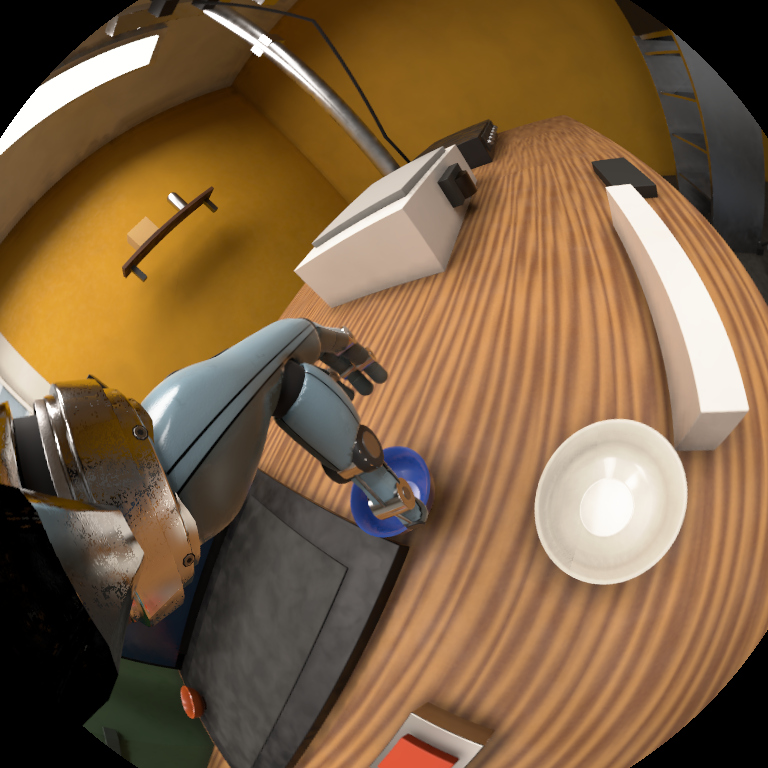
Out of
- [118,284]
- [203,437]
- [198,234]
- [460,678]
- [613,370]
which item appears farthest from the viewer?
[198,234]

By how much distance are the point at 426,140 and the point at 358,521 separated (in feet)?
9.723

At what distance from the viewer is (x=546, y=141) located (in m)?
0.687

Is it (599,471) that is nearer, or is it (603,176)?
(599,471)

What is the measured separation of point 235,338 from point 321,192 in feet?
6.403

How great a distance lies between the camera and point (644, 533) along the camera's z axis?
4.72 inches

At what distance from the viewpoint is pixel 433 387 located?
369 mm

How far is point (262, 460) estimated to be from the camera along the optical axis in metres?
0.541

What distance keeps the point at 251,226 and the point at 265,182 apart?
57.7 centimetres

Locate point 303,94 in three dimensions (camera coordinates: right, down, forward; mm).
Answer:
(-823, -2959, 1589)

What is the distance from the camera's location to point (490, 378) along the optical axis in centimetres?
31.9

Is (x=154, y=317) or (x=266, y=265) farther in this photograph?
(x=266, y=265)

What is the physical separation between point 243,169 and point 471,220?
259.5 cm

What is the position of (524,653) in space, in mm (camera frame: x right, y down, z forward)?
(118, 226, 128)

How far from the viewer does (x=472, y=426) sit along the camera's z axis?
0.299 meters

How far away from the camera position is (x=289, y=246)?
2.296m

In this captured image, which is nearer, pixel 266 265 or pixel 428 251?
pixel 428 251

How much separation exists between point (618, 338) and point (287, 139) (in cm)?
360.4

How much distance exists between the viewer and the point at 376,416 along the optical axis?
1.330 ft

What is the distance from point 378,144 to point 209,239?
1579mm

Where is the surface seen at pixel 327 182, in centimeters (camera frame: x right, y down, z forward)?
(-66.5, -237.1, 258.4)

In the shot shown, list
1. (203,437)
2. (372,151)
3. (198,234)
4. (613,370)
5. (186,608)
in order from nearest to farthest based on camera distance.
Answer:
(203,437) < (613,370) < (186,608) < (372,151) < (198,234)

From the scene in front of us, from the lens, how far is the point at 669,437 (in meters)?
0.149
